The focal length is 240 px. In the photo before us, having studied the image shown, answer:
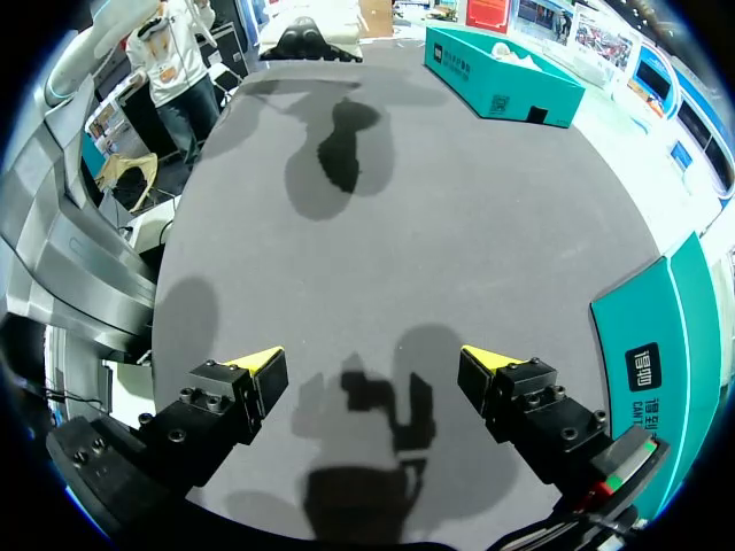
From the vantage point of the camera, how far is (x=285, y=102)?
0.472 metres

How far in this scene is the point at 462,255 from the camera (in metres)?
0.270

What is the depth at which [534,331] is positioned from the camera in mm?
223

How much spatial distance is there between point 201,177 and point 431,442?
55.7 cm

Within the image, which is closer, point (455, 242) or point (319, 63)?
point (455, 242)

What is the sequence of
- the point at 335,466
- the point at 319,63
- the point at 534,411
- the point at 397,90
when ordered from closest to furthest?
the point at 534,411, the point at 335,466, the point at 397,90, the point at 319,63

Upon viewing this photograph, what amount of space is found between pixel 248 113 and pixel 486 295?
25.52 inches

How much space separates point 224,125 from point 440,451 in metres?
0.750

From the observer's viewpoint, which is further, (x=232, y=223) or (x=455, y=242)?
(x=232, y=223)

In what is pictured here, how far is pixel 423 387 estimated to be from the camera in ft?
0.692

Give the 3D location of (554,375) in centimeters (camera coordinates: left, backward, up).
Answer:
(-6.2, -6.0, -3.9)

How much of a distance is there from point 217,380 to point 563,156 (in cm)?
58.8

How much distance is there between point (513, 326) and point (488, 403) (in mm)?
190

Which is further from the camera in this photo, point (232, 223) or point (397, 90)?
point (397, 90)

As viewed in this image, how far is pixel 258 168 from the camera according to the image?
362 mm

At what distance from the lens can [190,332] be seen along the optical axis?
0.243m

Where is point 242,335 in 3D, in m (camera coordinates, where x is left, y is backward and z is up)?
(0.148, -0.242, -0.082)

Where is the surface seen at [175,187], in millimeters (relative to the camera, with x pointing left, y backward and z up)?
(1731, -1534, 668)

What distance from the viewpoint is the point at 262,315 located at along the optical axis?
0.825 feet

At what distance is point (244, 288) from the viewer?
0.876ft

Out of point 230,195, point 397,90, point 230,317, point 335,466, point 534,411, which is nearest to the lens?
point 534,411

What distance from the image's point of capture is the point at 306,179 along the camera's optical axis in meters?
0.338
